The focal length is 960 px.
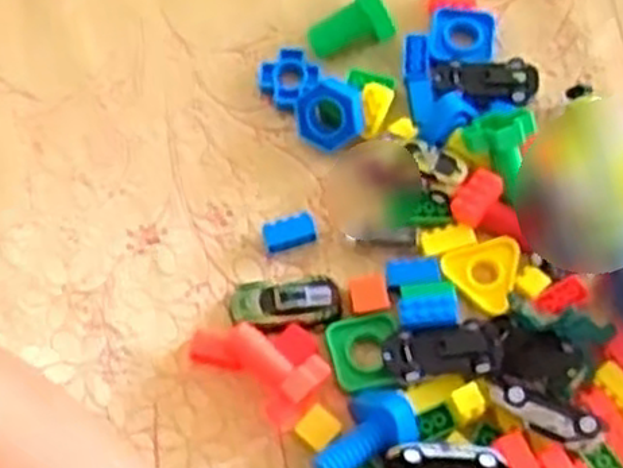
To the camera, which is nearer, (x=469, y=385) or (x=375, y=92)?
(x=469, y=385)

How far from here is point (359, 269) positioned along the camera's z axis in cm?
59.1

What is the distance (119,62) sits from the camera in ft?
2.125

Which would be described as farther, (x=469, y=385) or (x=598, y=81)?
(x=598, y=81)

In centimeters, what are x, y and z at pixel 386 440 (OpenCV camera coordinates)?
(4.0, 11.0, 51.6)

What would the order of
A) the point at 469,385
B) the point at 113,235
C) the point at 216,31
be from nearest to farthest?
the point at 469,385 < the point at 113,235 < the point at 216,31

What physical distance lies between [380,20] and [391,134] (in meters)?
0.086

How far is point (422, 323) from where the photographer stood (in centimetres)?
54.9

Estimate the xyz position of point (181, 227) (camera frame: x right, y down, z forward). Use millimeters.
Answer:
(-83, -4, 604)

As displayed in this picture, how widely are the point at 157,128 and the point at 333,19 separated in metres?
0.139

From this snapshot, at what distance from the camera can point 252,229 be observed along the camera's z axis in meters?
0.606

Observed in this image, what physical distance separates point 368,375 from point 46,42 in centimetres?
32.0

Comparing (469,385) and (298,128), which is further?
(298,128)

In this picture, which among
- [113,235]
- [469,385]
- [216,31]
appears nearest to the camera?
[469,385]

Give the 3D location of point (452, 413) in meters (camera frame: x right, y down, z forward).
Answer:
(0.077, 0.099, 0.534)

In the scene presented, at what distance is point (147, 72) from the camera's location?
64.6 centimetres

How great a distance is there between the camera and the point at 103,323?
1.894 ft

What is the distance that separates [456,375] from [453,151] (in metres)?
0.141

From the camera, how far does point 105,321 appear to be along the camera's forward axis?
578 mm

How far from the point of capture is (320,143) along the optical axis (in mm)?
621

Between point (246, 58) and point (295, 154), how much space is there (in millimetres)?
81

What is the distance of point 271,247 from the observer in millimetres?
588

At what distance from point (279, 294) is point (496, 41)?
236 mm
